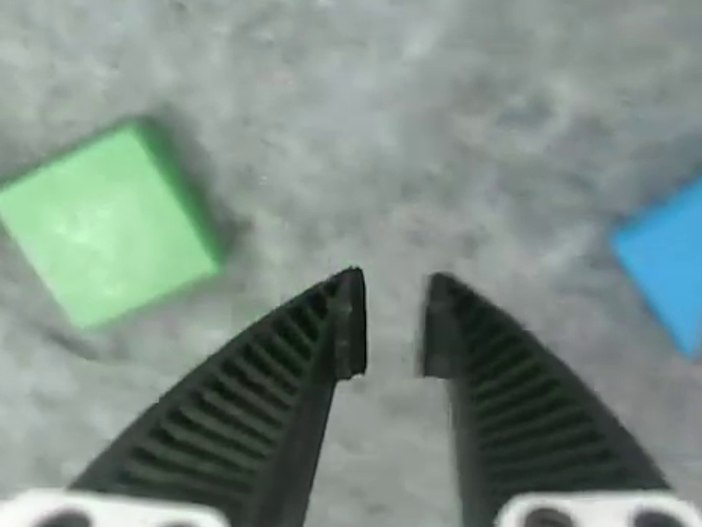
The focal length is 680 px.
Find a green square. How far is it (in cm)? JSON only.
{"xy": [106, 218], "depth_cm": 14.6}
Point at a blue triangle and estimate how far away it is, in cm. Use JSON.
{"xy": [689, 247], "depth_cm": 14.7}
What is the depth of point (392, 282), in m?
0.160
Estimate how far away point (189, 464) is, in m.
0.082
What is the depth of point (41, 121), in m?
0.146
